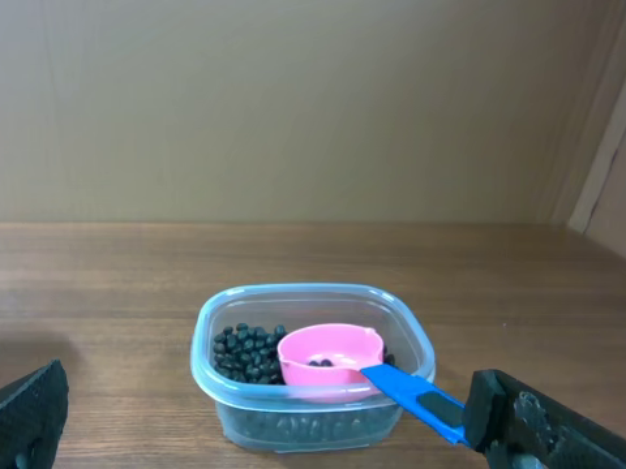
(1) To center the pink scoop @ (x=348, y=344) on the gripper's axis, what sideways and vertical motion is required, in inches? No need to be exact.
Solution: 2 inches right / 6 inches down
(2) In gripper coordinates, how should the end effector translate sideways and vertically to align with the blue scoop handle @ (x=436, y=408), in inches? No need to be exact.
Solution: 3 inches right / 4 inches down
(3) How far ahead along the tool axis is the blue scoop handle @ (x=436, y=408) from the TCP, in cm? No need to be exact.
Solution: approx. 9 centimeters
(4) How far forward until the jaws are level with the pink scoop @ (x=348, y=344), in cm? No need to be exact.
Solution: approx. 19 centimeters
